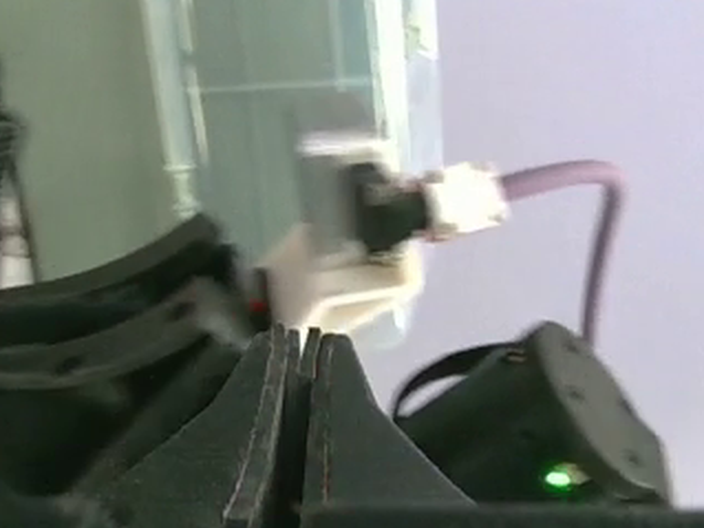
Which one is closer to the lens, point (49, 14) or point (663, 144), in this image?
Point (49, 14).
Checking: how far is point (616, 301) from point (5, 367)? Answer in centimeters. Round it.
67 centimeters.
Quick sanity check: point (616, 301) more than 60 centimeters out from the camera?
Yes.
Seen from the camera, which is farther off, point (663, 107) or point (307, 213)?
Point (663, 107).
Measure how far point (663, 107) and point (307, 213) are from each other. Answer in centimeters. Round it.
66 centimeters.
